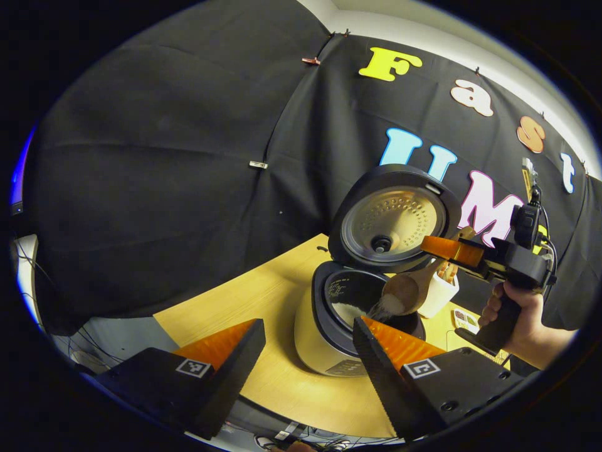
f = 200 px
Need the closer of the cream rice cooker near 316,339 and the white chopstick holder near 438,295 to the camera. The cream rice cooker is closest.
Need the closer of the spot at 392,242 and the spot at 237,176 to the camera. The spot at 392,242 is closest.
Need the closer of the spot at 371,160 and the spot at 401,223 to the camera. The spot at 401,223 is closest.
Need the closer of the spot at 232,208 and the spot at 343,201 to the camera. The spot at 343,201 is closest.
